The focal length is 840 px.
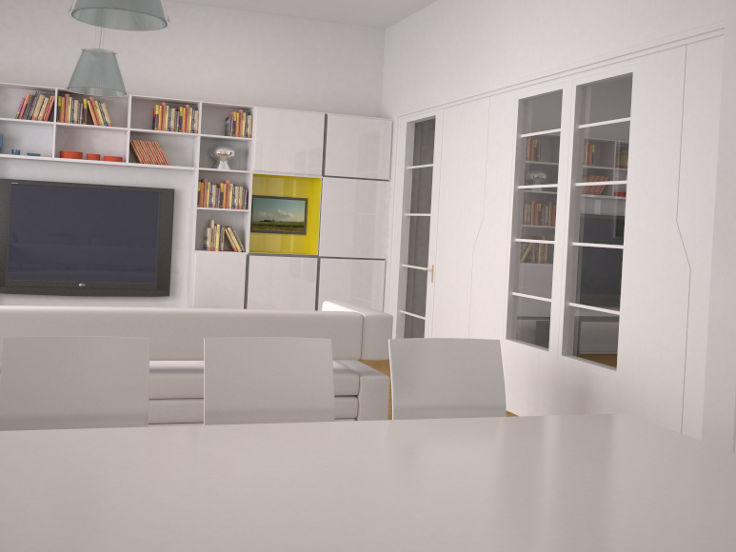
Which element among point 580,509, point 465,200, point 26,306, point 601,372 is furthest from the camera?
point 465,200

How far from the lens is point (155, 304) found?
8403 millimetres

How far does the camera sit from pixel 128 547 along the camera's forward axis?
5.29ft

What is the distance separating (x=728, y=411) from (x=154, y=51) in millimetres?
6349

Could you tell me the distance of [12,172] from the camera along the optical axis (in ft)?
25.7

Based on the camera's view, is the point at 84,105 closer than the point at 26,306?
No

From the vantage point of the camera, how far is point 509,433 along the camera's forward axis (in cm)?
270

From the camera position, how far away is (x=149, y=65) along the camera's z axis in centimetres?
828

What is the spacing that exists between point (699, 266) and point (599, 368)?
42.8 inches

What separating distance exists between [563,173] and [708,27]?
1531 millimetres

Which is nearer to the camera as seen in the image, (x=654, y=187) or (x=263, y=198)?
(x=654, y=187)

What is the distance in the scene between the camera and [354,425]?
2.68m

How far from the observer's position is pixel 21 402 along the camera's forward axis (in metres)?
2.73

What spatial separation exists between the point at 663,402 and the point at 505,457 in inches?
109

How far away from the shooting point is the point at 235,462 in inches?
87.1

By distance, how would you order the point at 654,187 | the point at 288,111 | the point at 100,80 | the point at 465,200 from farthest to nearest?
1. the point at 288,111
2. the point at 465,200
3. the point at 100,80
4. the point at 654,187

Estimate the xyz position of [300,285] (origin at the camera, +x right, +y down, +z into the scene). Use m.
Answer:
(-0.69, 0.10, 8.60)

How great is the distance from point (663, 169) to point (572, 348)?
146cm

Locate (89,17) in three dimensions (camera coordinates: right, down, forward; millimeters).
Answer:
(-1332, -1238, 3954)

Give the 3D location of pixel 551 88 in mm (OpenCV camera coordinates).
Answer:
(1309, -1334, 6001)

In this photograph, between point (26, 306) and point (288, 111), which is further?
point (288, 111)

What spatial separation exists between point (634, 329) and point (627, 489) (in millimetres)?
3092

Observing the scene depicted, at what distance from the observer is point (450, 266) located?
746 cm
